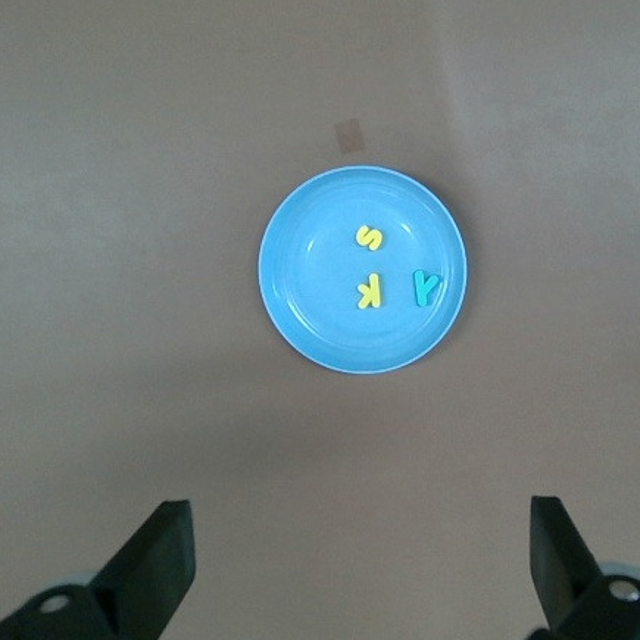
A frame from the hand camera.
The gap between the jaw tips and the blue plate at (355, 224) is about 0.412 m.
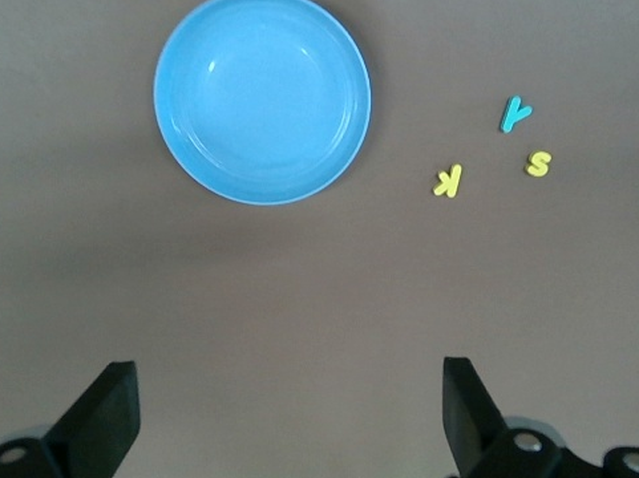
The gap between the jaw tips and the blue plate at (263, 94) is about 0.355 m.
